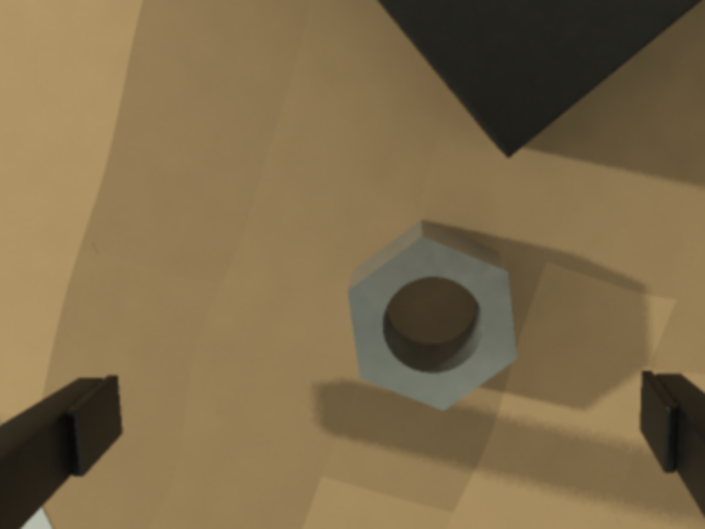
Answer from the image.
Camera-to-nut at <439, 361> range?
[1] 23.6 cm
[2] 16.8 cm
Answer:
2
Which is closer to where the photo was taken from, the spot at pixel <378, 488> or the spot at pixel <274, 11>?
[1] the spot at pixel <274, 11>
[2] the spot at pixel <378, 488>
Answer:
1
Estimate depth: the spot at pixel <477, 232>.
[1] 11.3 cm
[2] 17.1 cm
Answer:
2
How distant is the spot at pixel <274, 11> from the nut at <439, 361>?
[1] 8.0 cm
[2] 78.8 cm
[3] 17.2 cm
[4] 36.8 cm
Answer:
1
